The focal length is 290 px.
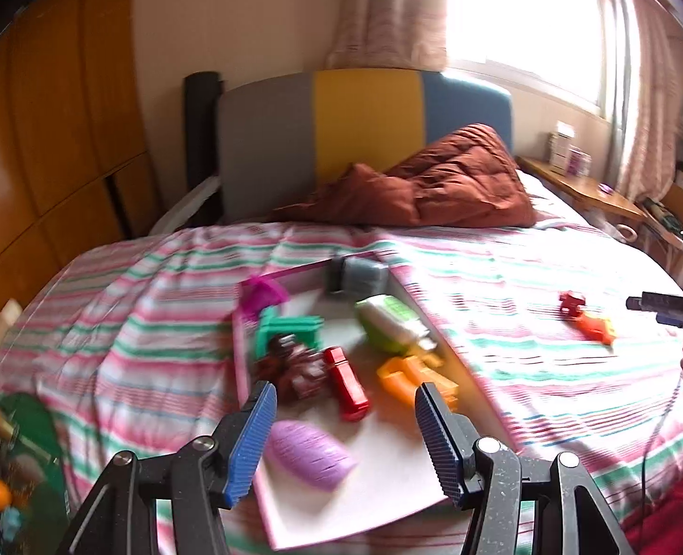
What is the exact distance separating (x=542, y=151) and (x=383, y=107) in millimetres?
933

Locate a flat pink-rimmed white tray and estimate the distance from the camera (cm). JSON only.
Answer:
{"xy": [393, 472], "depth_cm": 18.3}

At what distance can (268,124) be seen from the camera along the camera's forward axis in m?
0.922

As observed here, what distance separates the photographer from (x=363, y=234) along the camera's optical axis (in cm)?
48.8

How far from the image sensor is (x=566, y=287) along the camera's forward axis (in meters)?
0.371

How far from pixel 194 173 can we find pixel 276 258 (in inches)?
35.76

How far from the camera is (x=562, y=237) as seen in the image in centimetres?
50.6

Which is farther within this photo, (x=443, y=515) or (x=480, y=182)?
(x=480, y=182)

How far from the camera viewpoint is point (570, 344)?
278 mm

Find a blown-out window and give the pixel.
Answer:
(521, 32)

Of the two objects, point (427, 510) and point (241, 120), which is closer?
point (427, 510)

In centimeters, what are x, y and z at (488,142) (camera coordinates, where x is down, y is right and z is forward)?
(-35.6, 37.0, 62.0)

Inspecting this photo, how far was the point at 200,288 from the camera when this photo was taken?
39.9 cm

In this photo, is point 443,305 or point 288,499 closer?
point 288,499

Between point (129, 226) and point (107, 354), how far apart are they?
3.351 feet

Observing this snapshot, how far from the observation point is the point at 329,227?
1.692ft

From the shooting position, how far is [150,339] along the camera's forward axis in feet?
1.048

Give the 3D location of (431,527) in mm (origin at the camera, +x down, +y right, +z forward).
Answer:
(176, 65, 143)
